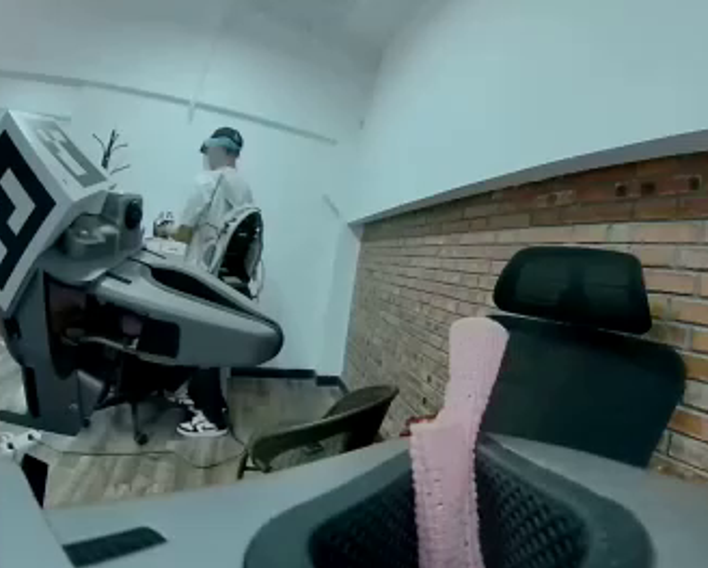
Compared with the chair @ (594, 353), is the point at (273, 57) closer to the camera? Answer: No.
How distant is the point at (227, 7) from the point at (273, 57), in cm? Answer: I'd say 68.1 cm.
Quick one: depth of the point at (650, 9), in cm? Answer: Depth: 41.8 cm.
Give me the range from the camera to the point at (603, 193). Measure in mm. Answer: Roughly 697 mm.
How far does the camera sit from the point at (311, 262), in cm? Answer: Depth: 283.6 cm.
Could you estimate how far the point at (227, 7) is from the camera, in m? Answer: That's 2.488 m.
